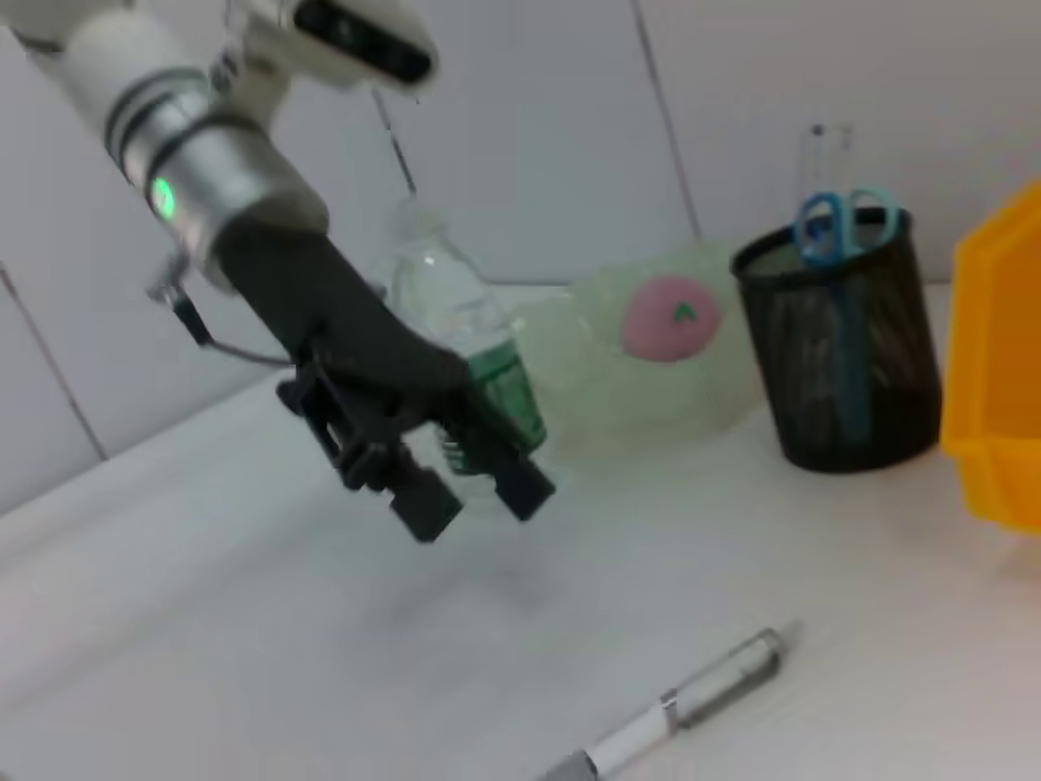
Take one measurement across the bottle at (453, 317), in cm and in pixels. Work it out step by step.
Real size ≈ 14.1 cm
Opposite edges: (394, 227), (538, 446)
Size in the image = sqrt((538 - 394)^2 + (446 - 227)^2) = 262 px
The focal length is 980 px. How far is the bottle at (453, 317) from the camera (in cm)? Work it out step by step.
Distance = focal length * real size / size in the image = 980 * 14.1 / 262 = 52.7 cm
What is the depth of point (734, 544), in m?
0.443
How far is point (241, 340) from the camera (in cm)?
100.0
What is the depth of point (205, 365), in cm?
98.2
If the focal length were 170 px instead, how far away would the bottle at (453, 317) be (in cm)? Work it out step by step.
Distance = focal length * real size / size in the image = 170 * 14.1 / 262 = 9.1 cm
